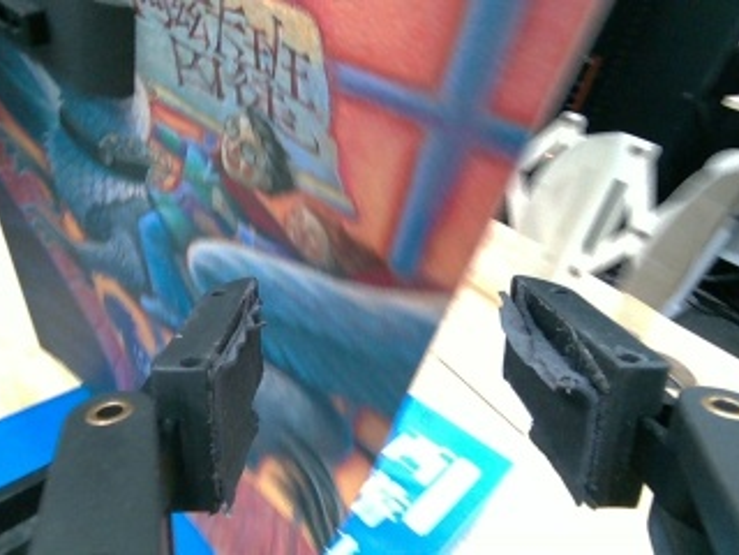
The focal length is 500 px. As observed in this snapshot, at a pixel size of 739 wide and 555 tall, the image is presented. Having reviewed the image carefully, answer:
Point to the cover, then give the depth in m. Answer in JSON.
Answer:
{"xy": [315, 186], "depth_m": 0.107}

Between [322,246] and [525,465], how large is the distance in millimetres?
241

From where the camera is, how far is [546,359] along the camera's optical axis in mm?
86

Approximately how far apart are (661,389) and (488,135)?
46 millimetres

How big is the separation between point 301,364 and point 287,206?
0.042m

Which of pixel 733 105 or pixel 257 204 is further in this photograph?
pixel 733 105

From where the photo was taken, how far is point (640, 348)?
76mm

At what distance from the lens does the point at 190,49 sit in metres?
0.110

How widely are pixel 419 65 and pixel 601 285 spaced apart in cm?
47.8

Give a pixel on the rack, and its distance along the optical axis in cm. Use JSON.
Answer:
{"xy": [615, 186], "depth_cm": 38.2}

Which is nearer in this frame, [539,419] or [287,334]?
[539,419]

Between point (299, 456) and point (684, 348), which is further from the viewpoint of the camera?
point (684, 348)

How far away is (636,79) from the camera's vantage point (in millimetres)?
1692

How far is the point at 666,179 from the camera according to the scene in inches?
64.33

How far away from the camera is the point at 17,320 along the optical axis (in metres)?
0.295

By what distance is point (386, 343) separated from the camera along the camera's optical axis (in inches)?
4.47

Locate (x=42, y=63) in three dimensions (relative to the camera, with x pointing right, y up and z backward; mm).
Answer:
(-86, 56, -126)

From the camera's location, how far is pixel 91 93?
0.122 meters

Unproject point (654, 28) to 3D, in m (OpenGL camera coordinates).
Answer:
(0.890, 0.779, -1.618)
